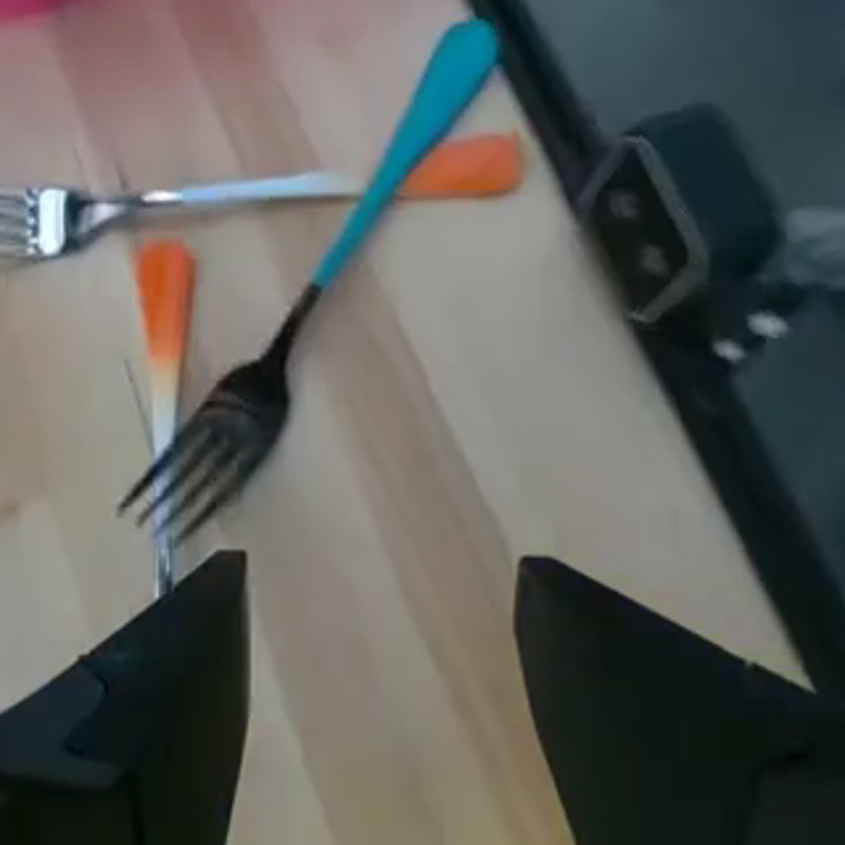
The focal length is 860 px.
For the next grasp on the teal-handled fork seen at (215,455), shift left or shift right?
left
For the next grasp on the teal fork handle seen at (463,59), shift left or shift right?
right
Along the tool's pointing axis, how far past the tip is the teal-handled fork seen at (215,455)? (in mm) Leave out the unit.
149
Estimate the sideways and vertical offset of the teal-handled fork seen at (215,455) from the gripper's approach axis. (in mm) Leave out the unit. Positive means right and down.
(-39, 38)
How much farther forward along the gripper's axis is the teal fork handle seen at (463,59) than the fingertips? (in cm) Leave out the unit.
21.5
